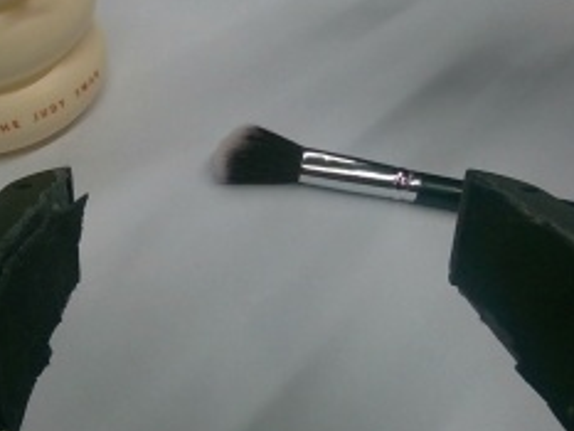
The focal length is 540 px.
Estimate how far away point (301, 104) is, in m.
0.25
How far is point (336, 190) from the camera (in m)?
0.22
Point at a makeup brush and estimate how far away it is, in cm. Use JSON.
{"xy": [257, 158], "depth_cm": 21.4}
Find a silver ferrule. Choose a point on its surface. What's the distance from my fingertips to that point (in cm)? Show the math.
Where the fingertips would meet: at (265, 203), depth ≈ 11.4 cm
Silver ferrule: at (328, 171), depth ≈ 21.6 cm
Forward = object depth - fingertip depth = 21.6 - 11.4 = 10.2 cm
Right of the fingertips ≈ 3.4 cm
Down from the fingertips ≈ -0.6 cm
Distance = sqrt(forward^2 + right^2 + down^2) = sqrt(10.2^2 + 3.4^2 + (-0.6)^2) = 10.8 cm
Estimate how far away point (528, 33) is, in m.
0.30
